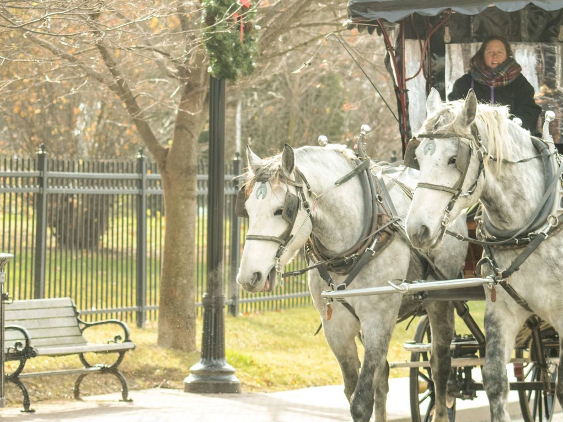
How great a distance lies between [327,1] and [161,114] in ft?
75.0

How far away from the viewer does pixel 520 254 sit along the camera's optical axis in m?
13.6

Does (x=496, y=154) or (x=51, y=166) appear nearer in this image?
(x=496, y=154)

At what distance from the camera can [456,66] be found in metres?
19.5

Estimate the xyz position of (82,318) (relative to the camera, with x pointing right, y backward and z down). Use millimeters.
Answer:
(-2510, -28372, 1356)

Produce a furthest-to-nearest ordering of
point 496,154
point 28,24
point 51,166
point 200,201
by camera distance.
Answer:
1. point 200,201
2. point 51,166
3. point 28,24
4. point 496,154

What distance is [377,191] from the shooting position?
15.0 meters

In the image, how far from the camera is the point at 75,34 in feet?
57.6

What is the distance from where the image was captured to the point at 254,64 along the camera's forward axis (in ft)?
74.2

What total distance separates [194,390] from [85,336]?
6.03 meters

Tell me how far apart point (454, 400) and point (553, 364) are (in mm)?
2603

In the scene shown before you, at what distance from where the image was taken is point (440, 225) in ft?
42.5

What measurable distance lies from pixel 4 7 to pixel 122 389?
5162mm

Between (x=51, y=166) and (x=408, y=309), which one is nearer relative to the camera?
(x=408, y=309)

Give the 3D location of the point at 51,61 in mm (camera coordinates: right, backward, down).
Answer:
(-2186, -21351, -1418)

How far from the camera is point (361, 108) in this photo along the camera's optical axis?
169ft

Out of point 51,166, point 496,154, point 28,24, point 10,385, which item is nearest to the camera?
point 496,154

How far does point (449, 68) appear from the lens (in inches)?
769

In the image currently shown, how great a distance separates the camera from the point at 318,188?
47.0 ft

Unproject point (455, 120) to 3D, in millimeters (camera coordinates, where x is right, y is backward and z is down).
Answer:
(1027, -13241, -536)

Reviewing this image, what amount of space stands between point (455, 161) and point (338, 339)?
1.95 m

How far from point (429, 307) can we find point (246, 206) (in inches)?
85.6
